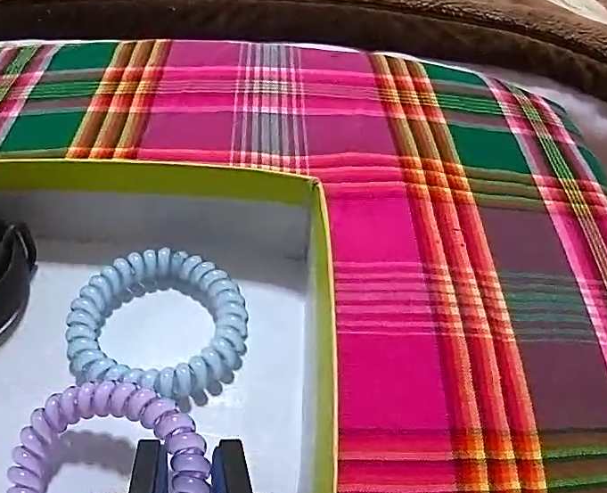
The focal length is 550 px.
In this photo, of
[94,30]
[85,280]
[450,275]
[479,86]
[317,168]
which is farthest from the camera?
[94,30]

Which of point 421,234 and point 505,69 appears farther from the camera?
point 505,69

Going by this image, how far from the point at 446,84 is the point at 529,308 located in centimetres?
14.8

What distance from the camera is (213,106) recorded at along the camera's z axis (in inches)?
9.85

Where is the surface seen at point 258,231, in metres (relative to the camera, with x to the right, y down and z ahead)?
(-0.014, -0.005, 0.175)

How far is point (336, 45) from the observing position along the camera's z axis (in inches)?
16.15

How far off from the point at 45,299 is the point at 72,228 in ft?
0.086

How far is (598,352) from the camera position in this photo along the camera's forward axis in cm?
17.4

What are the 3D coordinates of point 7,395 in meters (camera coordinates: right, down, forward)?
(-0.083, 0.042, 0.135)

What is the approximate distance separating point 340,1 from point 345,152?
23.6cm

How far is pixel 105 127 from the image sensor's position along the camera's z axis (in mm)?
233

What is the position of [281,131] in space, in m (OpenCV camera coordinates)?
(-0.009, -0.051, 0.241)

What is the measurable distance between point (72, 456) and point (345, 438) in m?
0.074

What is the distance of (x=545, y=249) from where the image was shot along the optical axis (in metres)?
0.207

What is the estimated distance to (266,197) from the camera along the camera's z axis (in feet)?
0.559

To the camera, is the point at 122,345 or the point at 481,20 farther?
the point at 481,20

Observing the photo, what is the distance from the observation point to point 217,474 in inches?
3.92

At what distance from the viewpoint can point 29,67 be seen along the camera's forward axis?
0.271 metres

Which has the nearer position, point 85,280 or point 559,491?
point 559,491

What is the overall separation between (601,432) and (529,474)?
0.034 meters

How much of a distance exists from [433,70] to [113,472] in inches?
10.34

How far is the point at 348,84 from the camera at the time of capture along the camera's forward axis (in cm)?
27.4

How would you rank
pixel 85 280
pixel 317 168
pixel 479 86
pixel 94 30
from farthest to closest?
1. pixel 94 30
2. pixel 479 86
3. pixel 317 168
4. pixel 85 280
